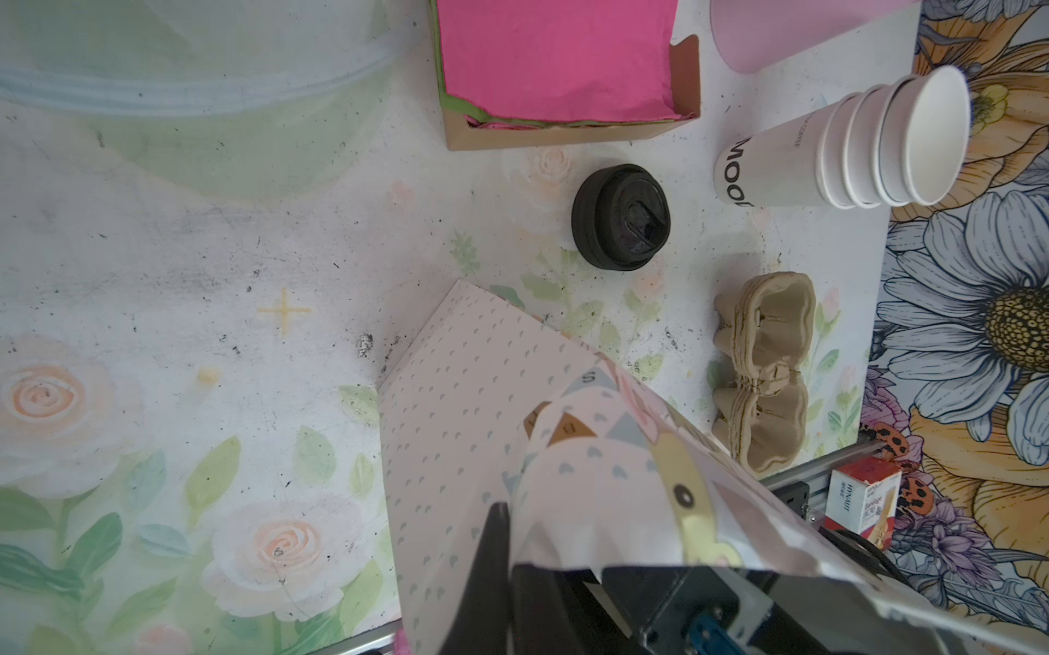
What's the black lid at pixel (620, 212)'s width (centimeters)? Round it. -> 9 centimeters, roughly.
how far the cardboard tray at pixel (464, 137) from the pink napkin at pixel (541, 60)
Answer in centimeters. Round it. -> approx 8 centimeters
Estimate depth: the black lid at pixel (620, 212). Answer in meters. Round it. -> 0.32 meters from the camera.
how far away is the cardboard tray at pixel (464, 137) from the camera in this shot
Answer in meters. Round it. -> Looks like 0.26 meters.
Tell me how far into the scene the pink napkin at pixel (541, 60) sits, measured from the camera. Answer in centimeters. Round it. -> Its depth is about 27 centimeters.
